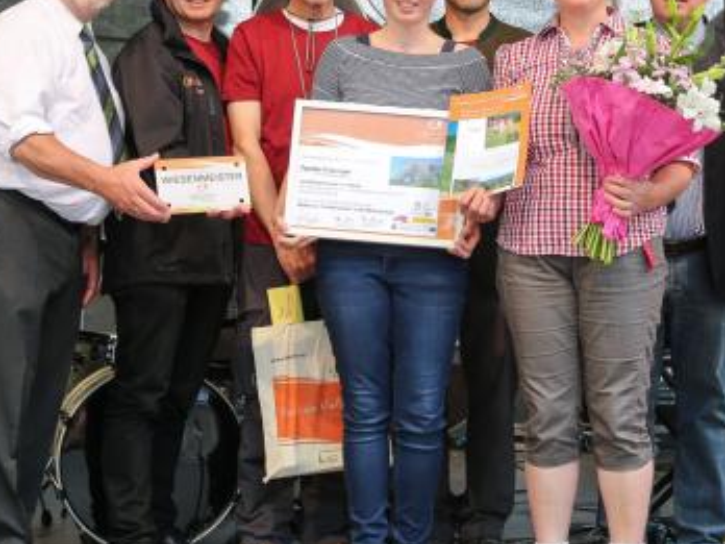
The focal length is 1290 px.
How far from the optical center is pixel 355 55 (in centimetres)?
336

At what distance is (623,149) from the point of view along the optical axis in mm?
2961

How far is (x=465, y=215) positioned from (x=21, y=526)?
1363 mm

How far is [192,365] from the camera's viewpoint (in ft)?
12.3

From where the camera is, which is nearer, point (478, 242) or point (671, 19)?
point (671, 19)

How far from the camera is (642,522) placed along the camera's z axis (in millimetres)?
3055

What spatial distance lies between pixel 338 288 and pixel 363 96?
50 centimetres

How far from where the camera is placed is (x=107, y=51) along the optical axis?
6946mm

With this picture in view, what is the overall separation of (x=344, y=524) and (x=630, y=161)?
149 cm

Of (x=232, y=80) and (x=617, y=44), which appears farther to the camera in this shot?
(x=232, y=80)

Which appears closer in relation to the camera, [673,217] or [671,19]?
[671,19]

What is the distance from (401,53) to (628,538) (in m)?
1.36

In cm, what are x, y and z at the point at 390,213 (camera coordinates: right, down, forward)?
(7, -15, 323)

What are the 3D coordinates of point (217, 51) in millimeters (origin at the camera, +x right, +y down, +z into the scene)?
(-432, -661, 3887)

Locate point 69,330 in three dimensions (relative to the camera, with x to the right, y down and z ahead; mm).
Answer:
(-779, 155, 3519)

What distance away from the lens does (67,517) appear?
4.56 metres

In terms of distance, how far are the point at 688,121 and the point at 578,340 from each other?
23.7 inches

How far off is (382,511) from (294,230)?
0.75 metres

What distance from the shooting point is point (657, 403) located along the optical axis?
13.2 feet

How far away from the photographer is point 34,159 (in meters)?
3.21

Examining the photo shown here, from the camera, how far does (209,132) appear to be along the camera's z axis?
3.67 metres
